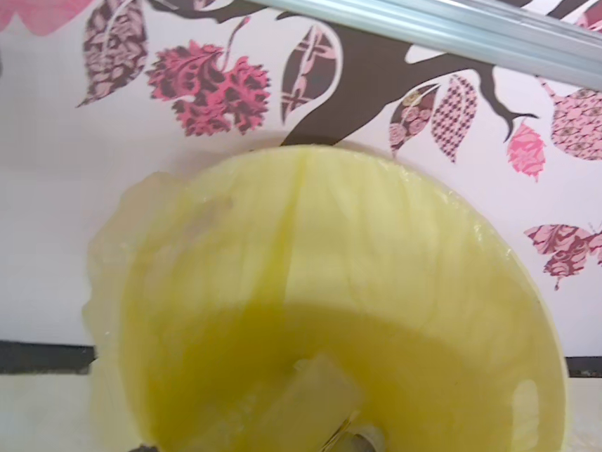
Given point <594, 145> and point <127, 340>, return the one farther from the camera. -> Point <594, 145>
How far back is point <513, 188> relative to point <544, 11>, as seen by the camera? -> 13.8 centimetres
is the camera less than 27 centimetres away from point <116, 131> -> No
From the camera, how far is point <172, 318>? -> 35.7 centimetres
